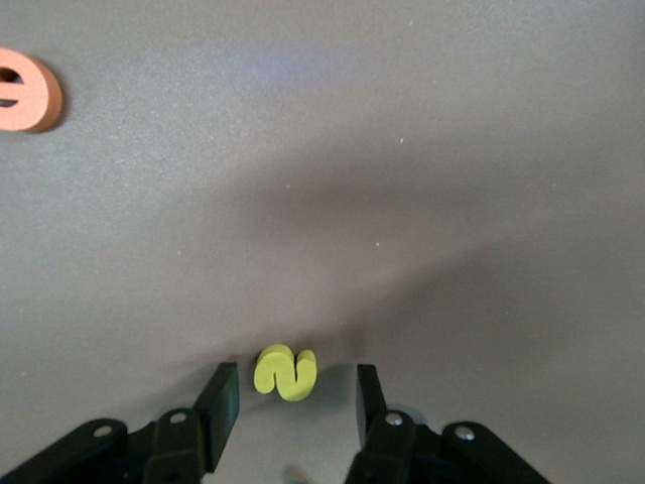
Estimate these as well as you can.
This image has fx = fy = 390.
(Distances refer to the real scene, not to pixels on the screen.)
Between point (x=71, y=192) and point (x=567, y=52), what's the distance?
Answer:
19.5 cm.
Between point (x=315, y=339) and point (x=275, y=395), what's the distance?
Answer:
3.1 cm.
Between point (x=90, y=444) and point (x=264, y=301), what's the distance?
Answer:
7.4 cm.
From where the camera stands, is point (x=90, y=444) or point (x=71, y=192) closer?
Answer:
Point (x=90, y=444).
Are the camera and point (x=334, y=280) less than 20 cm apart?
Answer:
Yes.
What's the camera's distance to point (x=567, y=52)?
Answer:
14.7 cm.
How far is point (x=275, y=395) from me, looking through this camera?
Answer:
16.6 cm.
